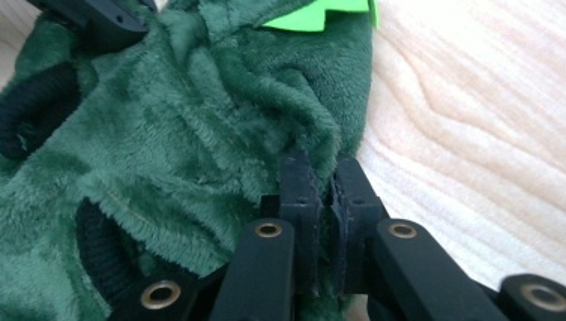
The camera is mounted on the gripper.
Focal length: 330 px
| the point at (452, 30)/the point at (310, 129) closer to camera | The point at (310, 129) |
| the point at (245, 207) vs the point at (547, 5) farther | The point at (547, 5) |
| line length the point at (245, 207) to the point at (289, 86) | 4cm |
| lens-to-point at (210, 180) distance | 9cm |
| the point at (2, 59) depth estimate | 16cm |
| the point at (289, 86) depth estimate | 10cm |
